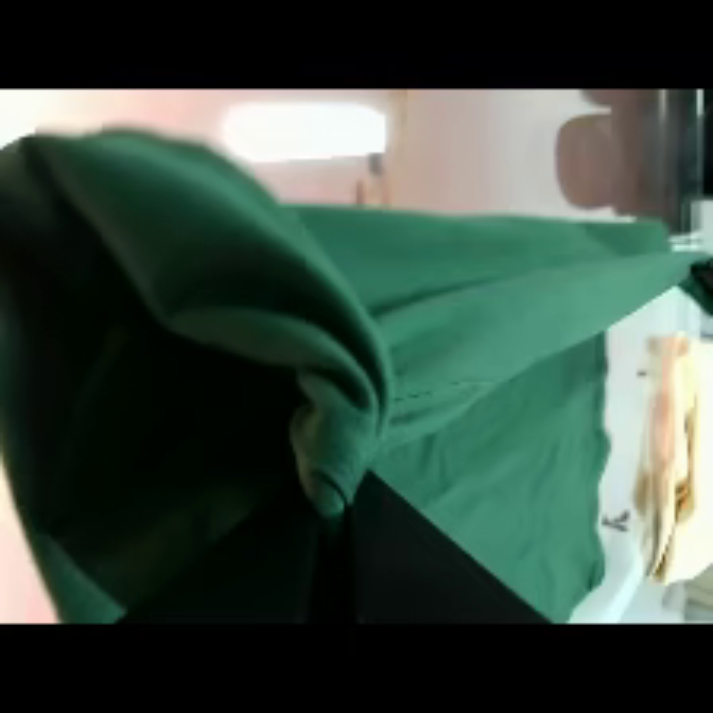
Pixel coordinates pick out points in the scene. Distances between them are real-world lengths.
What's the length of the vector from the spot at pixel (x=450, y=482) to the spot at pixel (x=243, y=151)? 24.7 cm.
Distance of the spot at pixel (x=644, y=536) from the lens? 93.2 cm.
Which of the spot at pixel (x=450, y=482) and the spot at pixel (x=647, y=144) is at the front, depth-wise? The spot at pixel (x=450, y=482).
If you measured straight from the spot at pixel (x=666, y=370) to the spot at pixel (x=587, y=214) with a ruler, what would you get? 38.7 cm.
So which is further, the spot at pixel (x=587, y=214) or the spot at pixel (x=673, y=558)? The spot at pixel (x=673, y=558).
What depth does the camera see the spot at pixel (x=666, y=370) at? 92.5 cm.
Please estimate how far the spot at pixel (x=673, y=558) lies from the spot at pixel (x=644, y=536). 7.2 cm.
